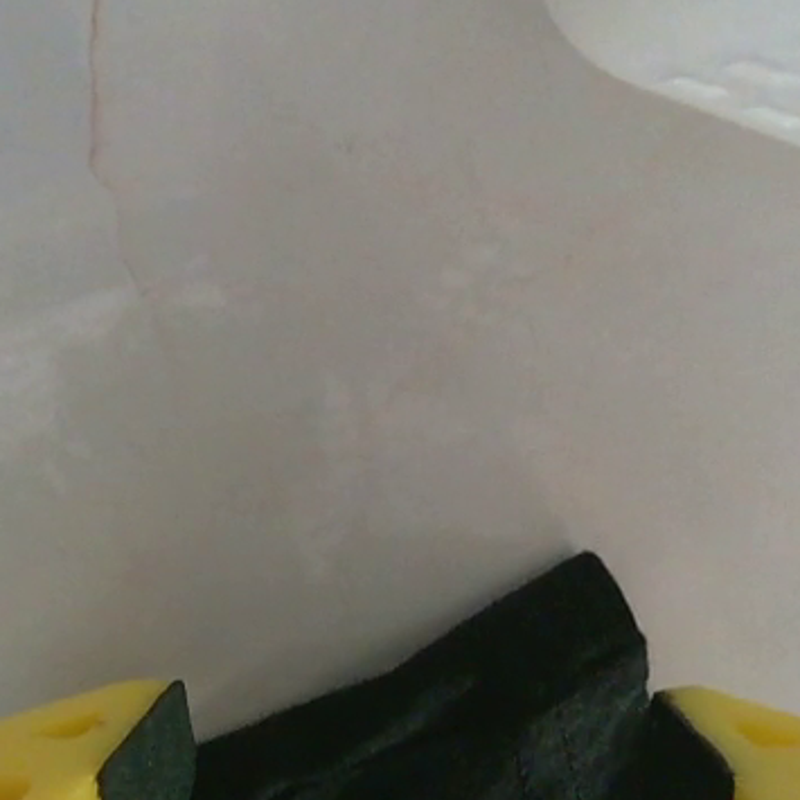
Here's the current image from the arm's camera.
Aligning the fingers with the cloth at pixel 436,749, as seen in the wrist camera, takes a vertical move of 0.014 m down.
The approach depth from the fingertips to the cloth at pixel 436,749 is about 0.009 m.
